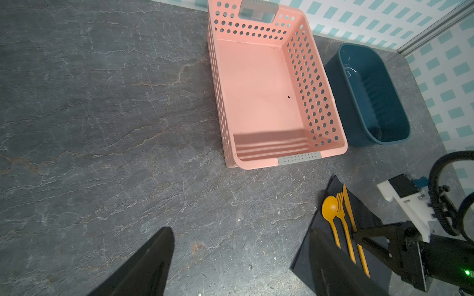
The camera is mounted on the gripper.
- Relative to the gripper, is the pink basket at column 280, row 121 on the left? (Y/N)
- N.
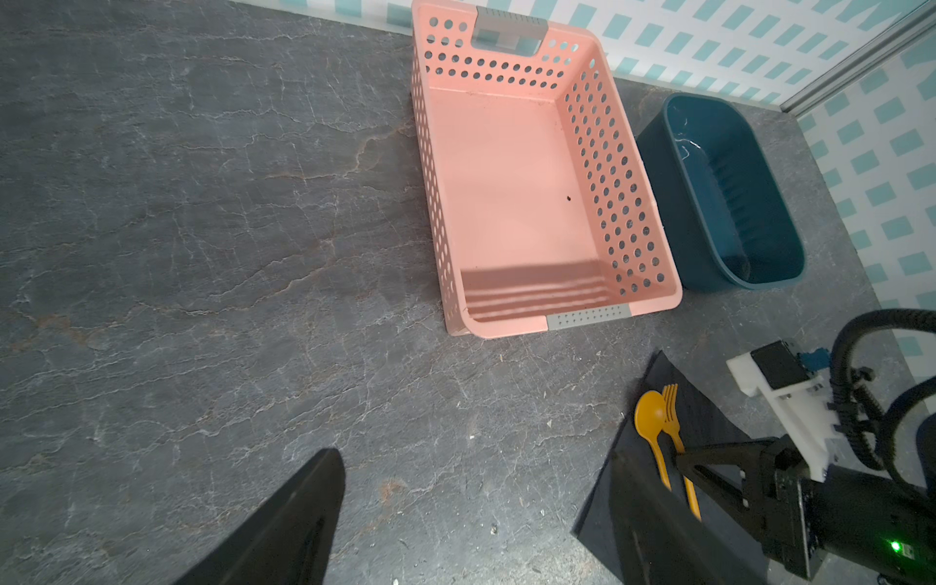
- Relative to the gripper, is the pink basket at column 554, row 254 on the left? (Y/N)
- N.
